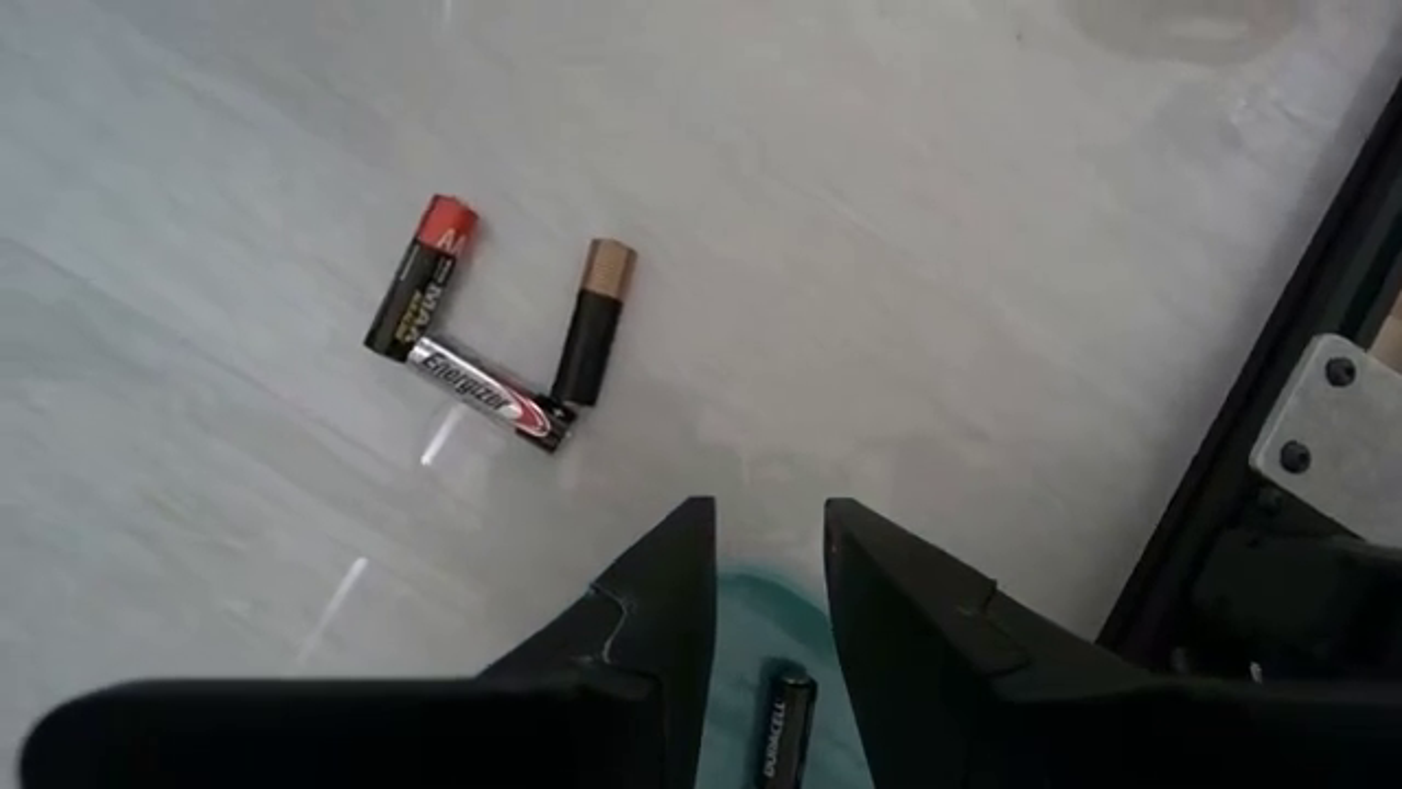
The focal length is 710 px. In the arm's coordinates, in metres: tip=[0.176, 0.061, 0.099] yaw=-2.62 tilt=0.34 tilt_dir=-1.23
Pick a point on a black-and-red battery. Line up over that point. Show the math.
Black-and-red battery: at (537, 415)
Spot straight below the gripper: (718, 450)
Offset right in the image: about -0.054 m
Offset up in the image: about 0.011 m
Image right, in the arm's axes = (cos(yaw), sin(yaw)) = (cos(-2.62), sin(-2.62)) = (-0.867, -0.498)
Image up, in the arm's axes = (-sin(yaw), cos(yaw)) = (0.498, -0.867)
Move = offset right * image right + offset up * image up = -0.054 * (-0.867, -0.498) + 0.011 * (0.498, -0.867) = (0.052, 0.017) m
Target = tip + move = (0.176, 0.061) + (0.052, 0.017) = (0.228, 0.078) m
Distance to move = sqrt(0.052^2 + 0.017^2) = 0.055 m
Lined up before the move (within 0.02 m)? 0.055 >= 0.02, so no
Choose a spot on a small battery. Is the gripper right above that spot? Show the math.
Small battery: at (454, 369)
Spot straight below the gripper: (718, 450)
Offset right in the image: about -0.077 m
Offset up in the image: about 0.024 m
Image right, in the arm's axes = (cos(yaw), sin(yaw)) = (cos(-2.62), sin(-2.62)) = (-0.867, -0.498)
Image up, in the arm's axes = (-sin(yaw), cos(yaw)) = (0.498, -0.867)
Move = offset right * image right + offset up * image up = -0.077 * (-0.867, -0.498) + 0.024 * (0.498, -0.867) = (0.079, 0.018) m
Target = tip + move = (0.176, 0.061) + (0.079, 0.018) = (0.255, 0.079) m
Distance to move = sqrt(0.079^2 + 0.018^2) = 0.081 m
Lined up (within 0.02 m)? 0.081 >= 0.02, so no
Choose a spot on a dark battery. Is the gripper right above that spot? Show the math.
Dark battery: at (410, 303)
Spot straight below the gripper: (718, 450)
Offset right in the image: about -0.089 m
Offset up in the image: about 0.043 m
Image right, in the arm's axes = (cos(yaw), sin(yaw)) = (cos(-2.62), sin(-2.62)) = (-0.867, -0.498)
Image up, in the arm's axes = (-sin(yaw), cos(yaw)) = (0.498, -0.867)
Move = offset right * image right + offset up * image up = -0.089 * (-0.867, -0.498) + 0.043 * (0.498, -0.867) = (0.099, 0.007) m
Target = tip + move = (0.176, 0.061) + (0.099, 0.007) = (0.275, 0.068) m
Distance to move = sqrt(0.099^2 + 0.007^2) = 0.099 m
Lined up (within 0.02 m)? 0.099 >= 0.02, so no
